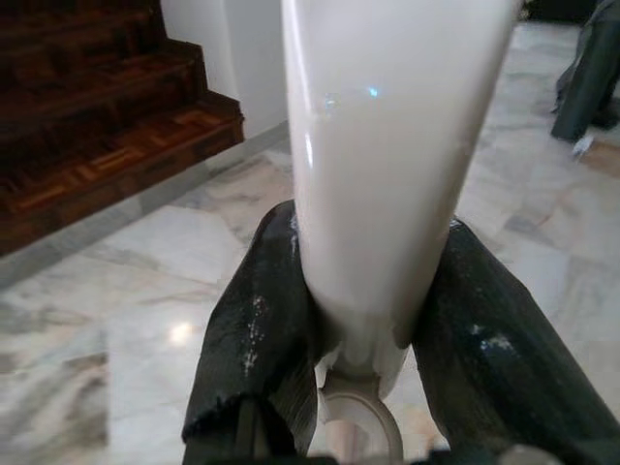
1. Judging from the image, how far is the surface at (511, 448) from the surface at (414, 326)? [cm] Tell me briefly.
I'd say 3.9 centimeters.
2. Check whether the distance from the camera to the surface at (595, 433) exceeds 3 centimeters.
Yes.
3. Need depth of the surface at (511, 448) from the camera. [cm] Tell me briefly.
It's 8.2 centimeters away.
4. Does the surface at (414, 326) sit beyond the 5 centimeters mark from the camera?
Yes.
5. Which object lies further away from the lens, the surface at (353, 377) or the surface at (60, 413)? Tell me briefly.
It's the surface at (60, 413).
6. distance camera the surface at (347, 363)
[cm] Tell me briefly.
Approximately 7.3 centimeters.
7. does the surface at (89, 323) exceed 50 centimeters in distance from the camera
Yes.
